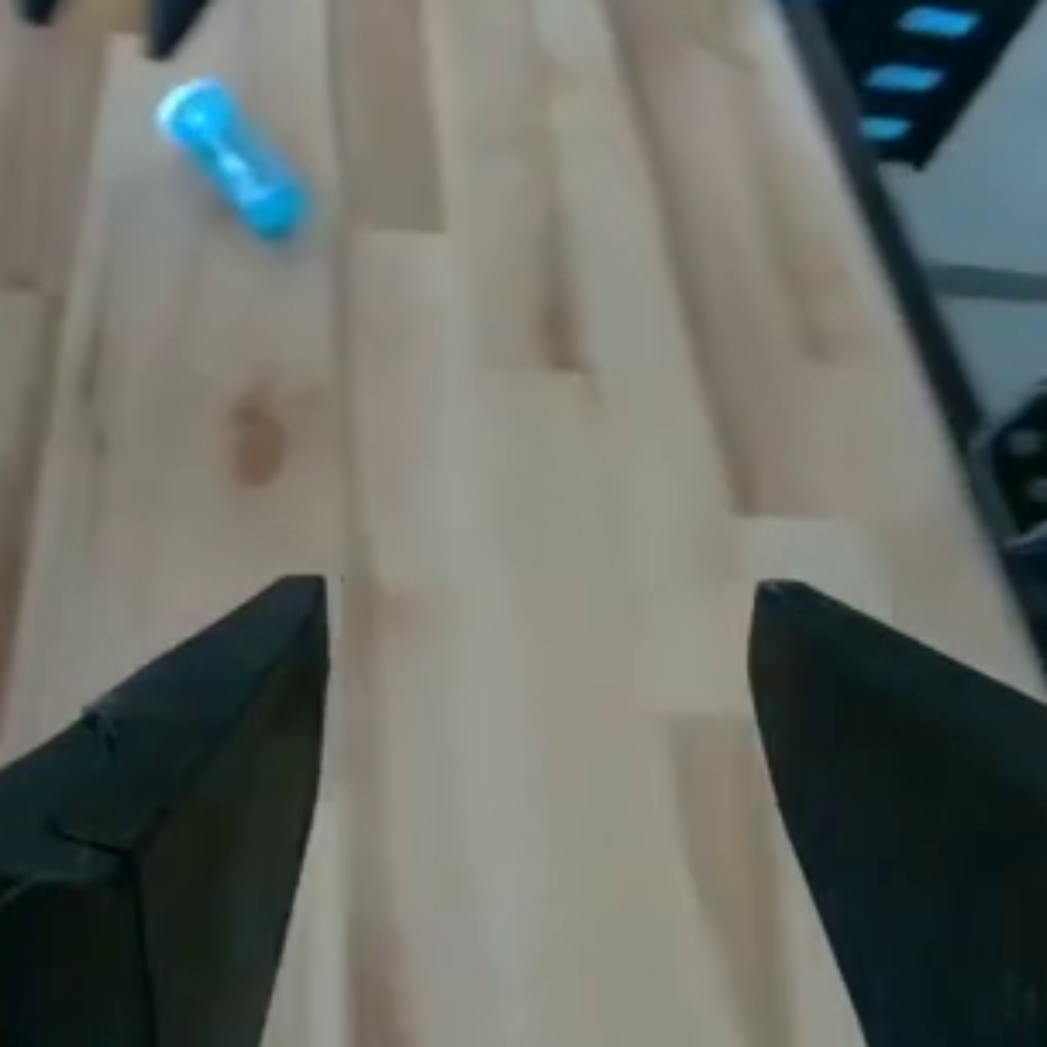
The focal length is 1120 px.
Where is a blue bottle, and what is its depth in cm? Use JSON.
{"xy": [201, 118], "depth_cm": 41.1}
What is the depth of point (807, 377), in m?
0.423
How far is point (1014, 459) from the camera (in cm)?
38.1
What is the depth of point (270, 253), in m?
0.406
